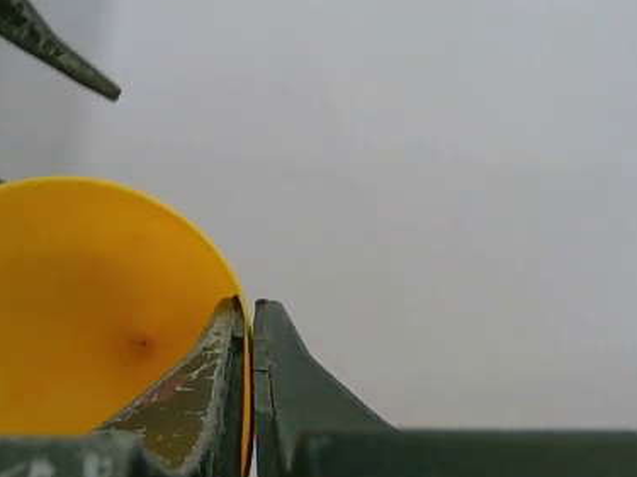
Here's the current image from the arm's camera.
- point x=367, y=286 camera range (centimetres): 63.2
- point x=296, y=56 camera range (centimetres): 66.8
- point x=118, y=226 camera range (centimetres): 14.4
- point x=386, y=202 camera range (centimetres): 63.6
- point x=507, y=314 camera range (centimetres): 60.5
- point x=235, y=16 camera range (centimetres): 68.6
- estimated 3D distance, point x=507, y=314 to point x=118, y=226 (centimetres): 51.2
